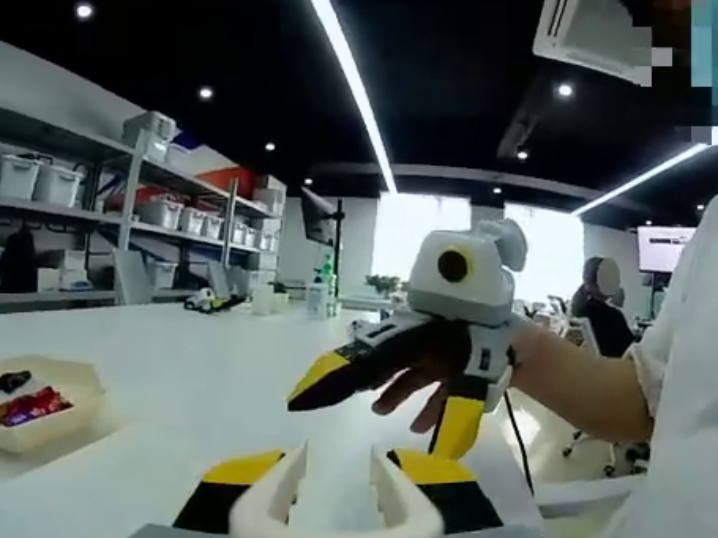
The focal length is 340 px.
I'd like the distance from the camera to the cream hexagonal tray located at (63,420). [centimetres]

It's roughly 16.5 centimetres from the lens.

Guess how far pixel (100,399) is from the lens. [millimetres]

Approximately 204 millimetres.

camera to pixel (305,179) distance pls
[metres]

Maybe 5.691 metres.

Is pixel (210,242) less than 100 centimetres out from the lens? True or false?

false

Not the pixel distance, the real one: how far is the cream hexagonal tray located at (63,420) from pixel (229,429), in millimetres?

Approximately 162 millimetres.

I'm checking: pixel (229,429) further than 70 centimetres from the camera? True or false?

false

